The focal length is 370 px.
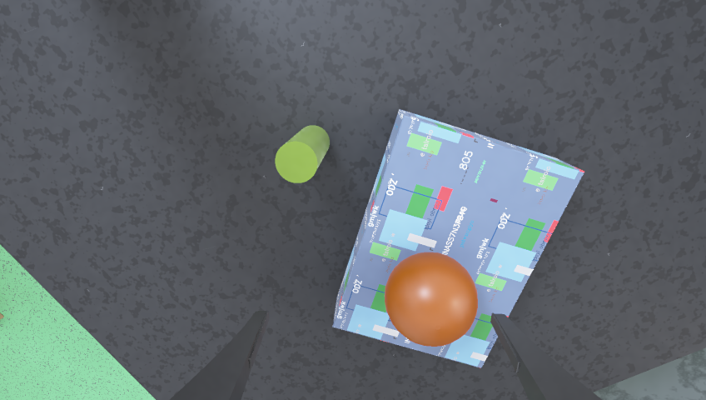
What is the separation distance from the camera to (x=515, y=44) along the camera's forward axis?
28.8 centimetres

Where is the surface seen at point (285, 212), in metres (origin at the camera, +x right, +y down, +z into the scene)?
(-0.063, 0.012, 0.342)

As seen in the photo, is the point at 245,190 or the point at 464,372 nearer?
the point at 245,190

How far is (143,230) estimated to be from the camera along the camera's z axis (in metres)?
0.35

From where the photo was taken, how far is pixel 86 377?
127.7 cm

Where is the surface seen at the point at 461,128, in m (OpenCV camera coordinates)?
(0.090, -0.059, 0.308)

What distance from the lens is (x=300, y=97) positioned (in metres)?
0.31

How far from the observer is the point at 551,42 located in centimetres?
28.6

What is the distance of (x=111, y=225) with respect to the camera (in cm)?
35.5

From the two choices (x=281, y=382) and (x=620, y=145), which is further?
(x=281, y=382)

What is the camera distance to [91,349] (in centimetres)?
123.6

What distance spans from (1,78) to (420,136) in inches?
13.95

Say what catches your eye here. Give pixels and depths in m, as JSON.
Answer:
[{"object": "box", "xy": [456, 218], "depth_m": 0.286}, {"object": "ball", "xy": [431, 299], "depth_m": 0.240}, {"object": "cylinder", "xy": [302, 154], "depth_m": 0.244}]

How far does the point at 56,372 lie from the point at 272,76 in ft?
5.01

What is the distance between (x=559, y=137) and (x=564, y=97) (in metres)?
0.03

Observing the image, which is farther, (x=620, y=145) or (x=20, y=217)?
(x=20, y=217)

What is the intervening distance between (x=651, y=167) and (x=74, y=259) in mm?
539

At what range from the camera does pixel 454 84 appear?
0.981ft
